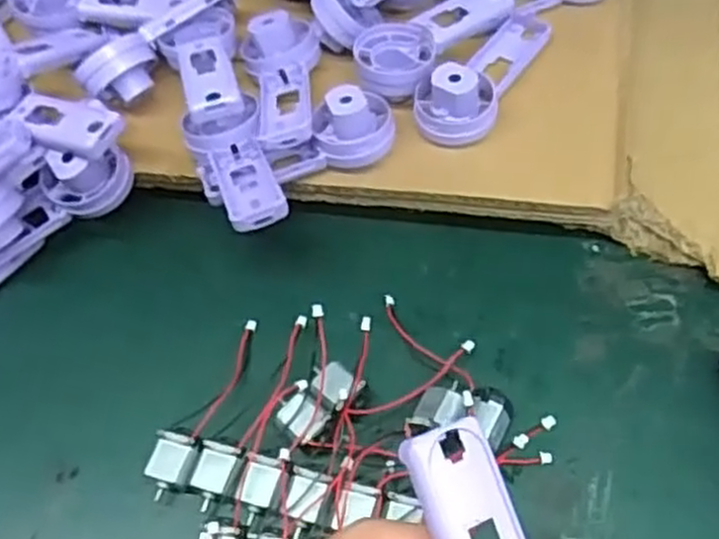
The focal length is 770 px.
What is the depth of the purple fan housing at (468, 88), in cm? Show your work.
Edges: (518, 12), (433, 143)
Physical size ~ 7.6 cm
Size in pixels = sqrt((518 - 433)**2 + (143 - 12)**2) = 156 px
Depth = focal length * physical size / size in pixels = 770 * 7.6 / 156 = 37.5 cm
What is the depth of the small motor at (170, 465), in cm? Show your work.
Edges: (181, 432), (156, 501)
Physical size ~ 3.0 cm
Size in pixels = sqrt((181 - 156)**2 + (501 - 432)**2) = 73 px
Depth = focal length * physical size / size in pixels = 770 * 3.0 / 73 = 31.6 cm
